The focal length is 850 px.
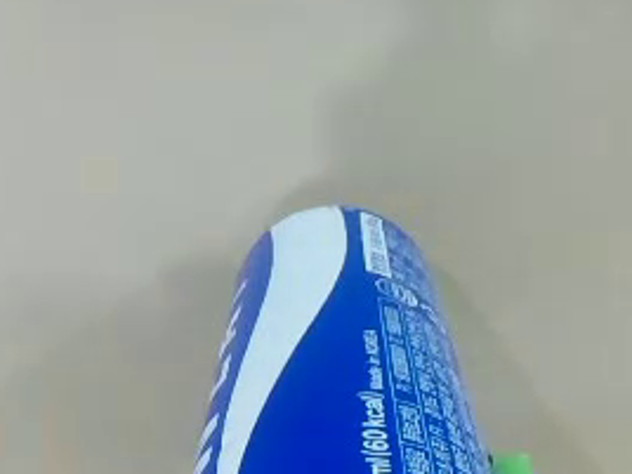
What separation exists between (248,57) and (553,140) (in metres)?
0.09

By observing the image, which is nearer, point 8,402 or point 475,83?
point 475,83

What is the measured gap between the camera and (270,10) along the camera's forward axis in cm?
22.3

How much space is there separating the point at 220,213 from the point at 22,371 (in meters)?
0.08

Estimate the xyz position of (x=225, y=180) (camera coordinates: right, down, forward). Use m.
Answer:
(-0.025, -0.016, 0.236)

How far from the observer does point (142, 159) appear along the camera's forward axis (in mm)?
236

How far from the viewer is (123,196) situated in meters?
0.24

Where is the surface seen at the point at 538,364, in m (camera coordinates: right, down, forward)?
(0.066, 0.037, 0.244)

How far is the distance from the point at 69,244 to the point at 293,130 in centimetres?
7.4

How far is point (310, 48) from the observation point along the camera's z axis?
22.5 cm

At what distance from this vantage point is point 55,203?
0.789 ft

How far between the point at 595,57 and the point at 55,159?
15.4 centimetres

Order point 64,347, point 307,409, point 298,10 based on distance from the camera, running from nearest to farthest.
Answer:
point 307,409
point 298,10
point 64,347

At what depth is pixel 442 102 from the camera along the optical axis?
0.743ft

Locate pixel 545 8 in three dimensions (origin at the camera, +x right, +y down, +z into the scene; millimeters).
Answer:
(61, -62, 218)

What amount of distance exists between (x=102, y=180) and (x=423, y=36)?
0.322 feet

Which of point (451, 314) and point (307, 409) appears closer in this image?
point (307, 409)

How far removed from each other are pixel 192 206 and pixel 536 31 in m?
0.11

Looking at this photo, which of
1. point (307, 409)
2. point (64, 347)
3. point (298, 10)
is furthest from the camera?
point (64, 347)

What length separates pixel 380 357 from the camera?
14.2 cm

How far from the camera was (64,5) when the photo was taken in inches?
8.89

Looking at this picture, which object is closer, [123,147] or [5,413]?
[123,147]

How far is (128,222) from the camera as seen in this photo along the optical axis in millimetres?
241
